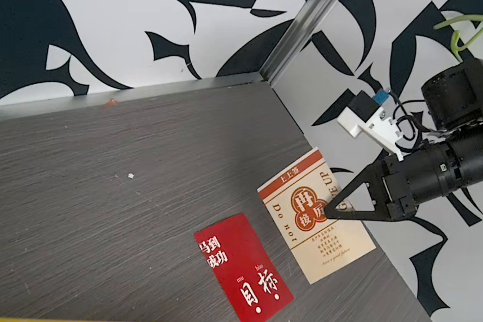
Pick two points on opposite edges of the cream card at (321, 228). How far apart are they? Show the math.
True size ≈ 14.0 cm
Edge pixels: (285, 167), (343, 266)
Size in pixels = √((343 − 285)² + (266 − 167)²) = 115 px
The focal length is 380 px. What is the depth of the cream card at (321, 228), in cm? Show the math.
Depth = focal length × true size ÷ size in pixels = 380 × 14.0 ÷ 115 = 46.3 cm
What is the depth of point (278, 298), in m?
0.54
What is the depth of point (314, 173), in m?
0.48
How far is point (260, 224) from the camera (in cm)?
59.1
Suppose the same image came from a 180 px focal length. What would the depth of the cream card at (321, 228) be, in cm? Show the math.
Depth = focal length × true size ÷ size in pixels = 180 × 14.0 ÷ 115 = 21.9 cm
